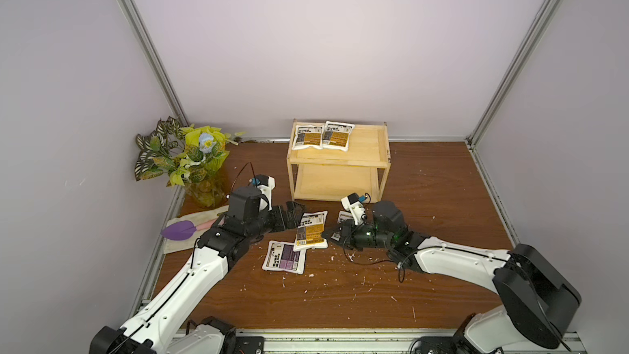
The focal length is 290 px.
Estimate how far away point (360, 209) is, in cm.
79.2
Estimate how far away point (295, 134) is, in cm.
95.1
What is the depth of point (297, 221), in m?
0.72
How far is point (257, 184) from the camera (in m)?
0.72
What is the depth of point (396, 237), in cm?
67.2
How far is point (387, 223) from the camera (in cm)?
66.5
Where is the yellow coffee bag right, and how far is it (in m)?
(307, 136), 0.936 m
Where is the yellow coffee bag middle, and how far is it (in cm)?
(336, 135), 93.0 cm
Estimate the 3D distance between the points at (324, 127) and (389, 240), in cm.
43.3
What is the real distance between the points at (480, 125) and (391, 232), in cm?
77.6
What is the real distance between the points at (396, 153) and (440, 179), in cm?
19.7
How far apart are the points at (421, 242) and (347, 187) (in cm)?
45.1
